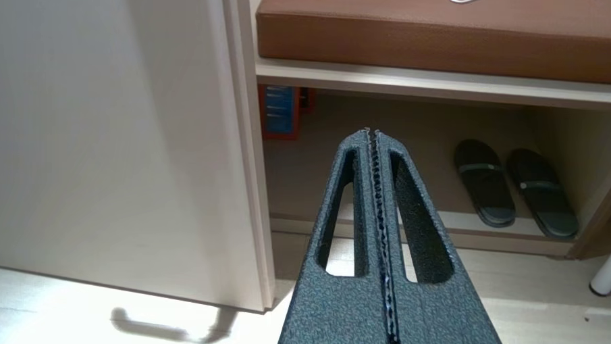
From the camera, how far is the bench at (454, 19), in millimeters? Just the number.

710

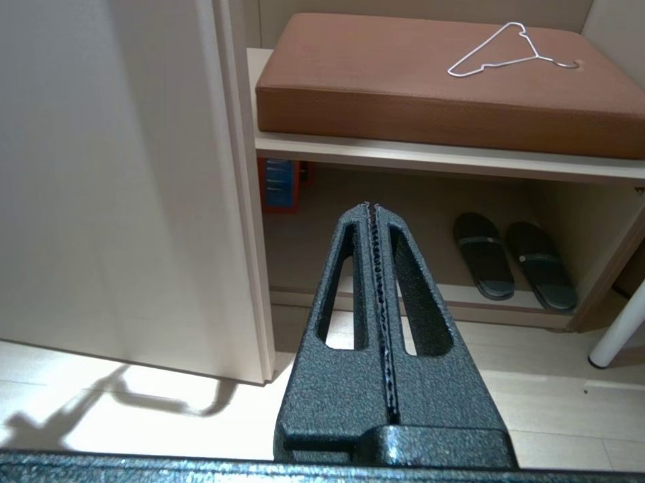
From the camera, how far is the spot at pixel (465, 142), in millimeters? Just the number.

756

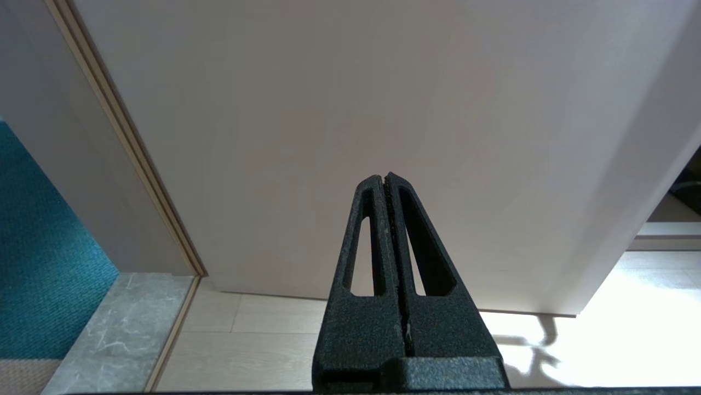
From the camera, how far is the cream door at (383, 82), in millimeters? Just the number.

535

